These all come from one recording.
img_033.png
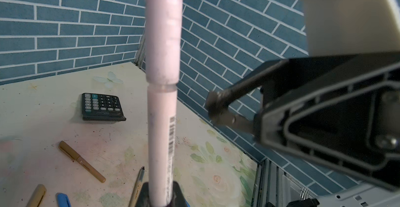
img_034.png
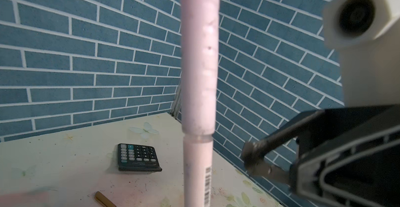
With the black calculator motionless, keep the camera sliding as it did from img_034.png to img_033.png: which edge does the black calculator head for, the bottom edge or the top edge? the top edge
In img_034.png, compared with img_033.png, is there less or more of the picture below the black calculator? less
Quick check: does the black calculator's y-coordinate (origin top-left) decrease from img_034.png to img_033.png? yes
